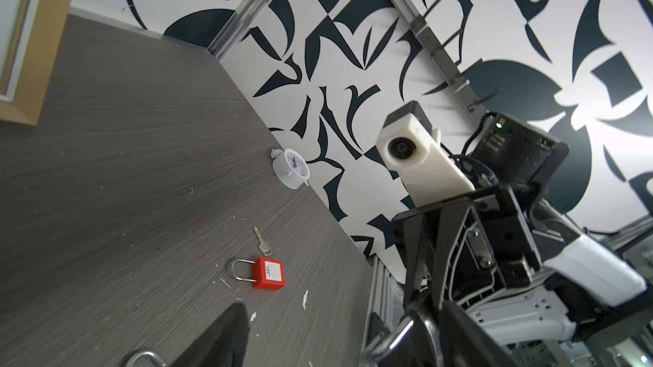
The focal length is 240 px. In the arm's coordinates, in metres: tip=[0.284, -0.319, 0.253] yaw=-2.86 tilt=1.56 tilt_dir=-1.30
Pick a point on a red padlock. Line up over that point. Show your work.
Red padlock: pixel (267, 268)
Going straight down, the gripper lands: below the image
Offset right in the image ~ 0.073 m
Offset up in the image ~ 0.210 m
Image right, in the arm's axes = (cos(yaw), sin(yaw)) = (cos(-2.86), sin(-2.86)) = (-0.961, -0.278)
Image up, in the arm's axes = (-sin(yaw), cos(yaw)) = (0.278, -0.961)
Move = offset right * image right + offset up * image up = 0.073 * (-0.961, -0.278) + 0.210 * (0.278, -0.961) = (-0.012, -0.222) m
Goal = tip + move = (0.284, -0.319) + (-0.012, -0.222) = (0.272, -0.541) m
Length of the move = sqrt((-0.012)**2 + (-0.222)**2) = 0.222 m
Lined up already (within 0.02 m)? 0.222 >= 0.02, so no
